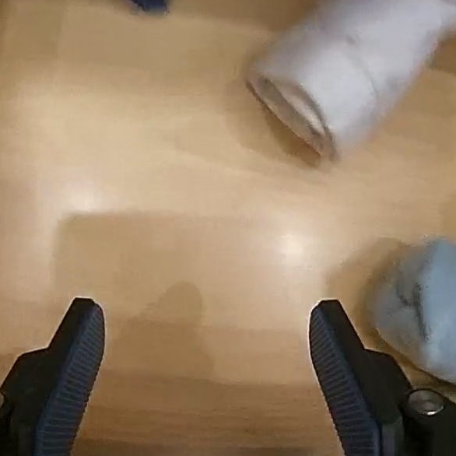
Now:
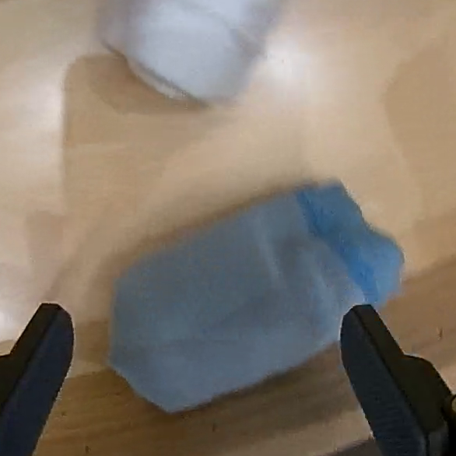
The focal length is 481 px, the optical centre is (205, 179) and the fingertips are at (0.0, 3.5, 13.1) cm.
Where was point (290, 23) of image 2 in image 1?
[388, 130]
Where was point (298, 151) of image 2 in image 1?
[368, 230]
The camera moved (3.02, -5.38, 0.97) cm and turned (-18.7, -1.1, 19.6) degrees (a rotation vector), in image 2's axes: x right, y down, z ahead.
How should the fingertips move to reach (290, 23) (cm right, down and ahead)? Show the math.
Match in image 1: (388, 130)
Lens distortion: noticeable, but triangulation still works here
Without the rotation = (388, 130) rotated by (18.7, 1.1, -19.6) degrees = (361, -109)
Disparity in y = -109 - 23 = -132 px
Pixels from centre = -109 - 179 = -288 px
Depth = (focal length × move down - pixels from centre × move ahead) / disparity = (481 × (-5.38) - (-288) × 0.97) / (-132) = (-2587.78 - (-279.36)) / (-132) = -2308.42 / (-132) = 17.5 cm
Right of the camera ≈ 3.3 cm
Down from the camera ≈ -6.0 cm
From the fingertips = (right, down, depth) - fingertips = (3.3, -6.0, 17.5) - (0.0, 3.5, 13.1) = (3.3, -9.5, 4.4) cm
Between the fingers? no
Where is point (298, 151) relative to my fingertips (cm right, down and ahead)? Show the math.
Match in image 1: (368, 230)
Lens distortion: small
Without the rotation = (368, 230) rotated by (18.7, 1.1, -19.6) degrees = (365, 11)
Disparity in y = 11 - 151 = -140 px
Pixels from centre = 11 - 179 = -168 px
Depth = (focal length × move down - pixels from centre × move ahead) / disparity = (481 × (-5.38) - (-168) × 0.97) / (-140) = (-2587.78 - (-162.96)) / (-140) = -2424.82 / (-140) = 17.3 cm
Right of the camera = (x - centre x) × depth / focal length = (298 - 205) × 17.3 / 481 = 3.3 cm
Down from the camera = (y - centre y) × depth / focal length = (151 - 179) × 17.3 / 481 = -1.0 cm
From the fingertips = (right, down, depth) - fingertips = (3.3, -1.0, 17.3) - (0.0, 3.5, 13.1) = (3.3, -4.5, 4.2) cm
Between the fingers? no
